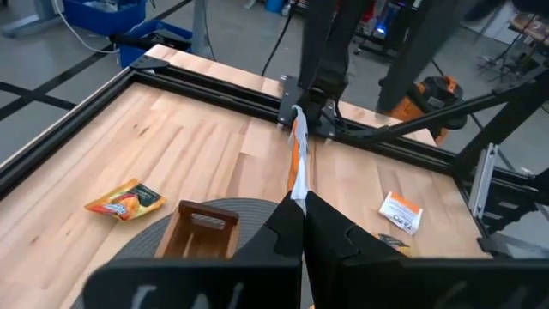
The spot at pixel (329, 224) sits 7.5 cm from the camera.
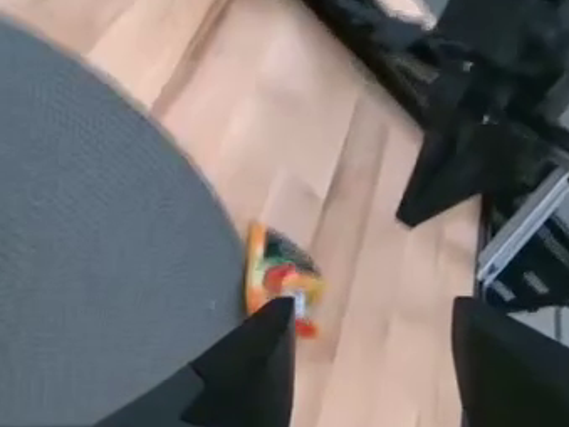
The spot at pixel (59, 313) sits 26.0 cm from the camera.
